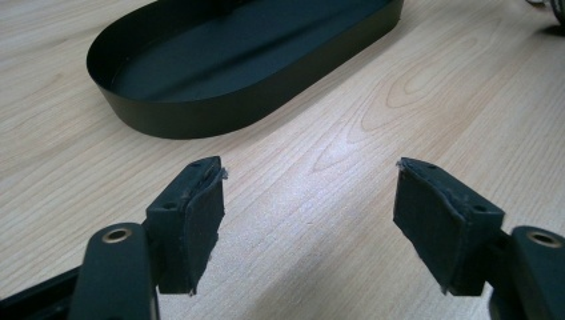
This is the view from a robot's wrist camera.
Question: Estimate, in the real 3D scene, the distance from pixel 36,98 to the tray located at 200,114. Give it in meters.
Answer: That's roughly 0.151 meters.

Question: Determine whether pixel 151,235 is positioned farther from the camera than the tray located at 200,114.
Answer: No.

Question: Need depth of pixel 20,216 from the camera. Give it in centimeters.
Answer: 15.5 centimeters from the camera.

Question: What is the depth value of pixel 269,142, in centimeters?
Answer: Somewhere near 18.2 centimeters.

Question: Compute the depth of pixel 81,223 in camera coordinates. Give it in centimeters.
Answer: 15.1 centimeters, roughly.

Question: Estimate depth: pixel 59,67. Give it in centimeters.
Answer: That's 24.8 centimeters.

